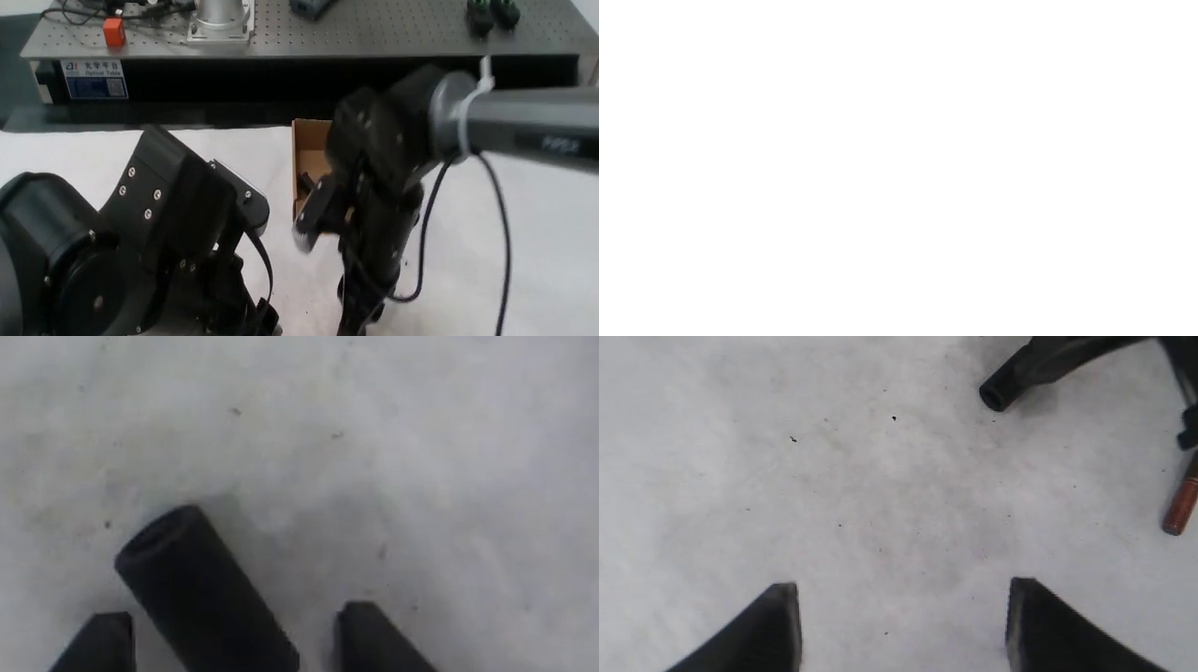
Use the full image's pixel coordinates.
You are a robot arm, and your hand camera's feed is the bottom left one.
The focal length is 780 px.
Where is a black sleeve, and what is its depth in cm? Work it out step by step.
Position in the image: (209, 610)
Opposite edges: (169, 642), (252, 585)
Apparent size = √((252 − 169)² + (642 − 585)²) = 101 px
True size ≈ 1.7 cm
Depth = focal length × true size / apparent size = 780 × 1.7 / 101 = 13.1 cm
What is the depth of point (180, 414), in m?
0.140
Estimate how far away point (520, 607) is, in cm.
14.5
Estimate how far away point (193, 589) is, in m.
0.130
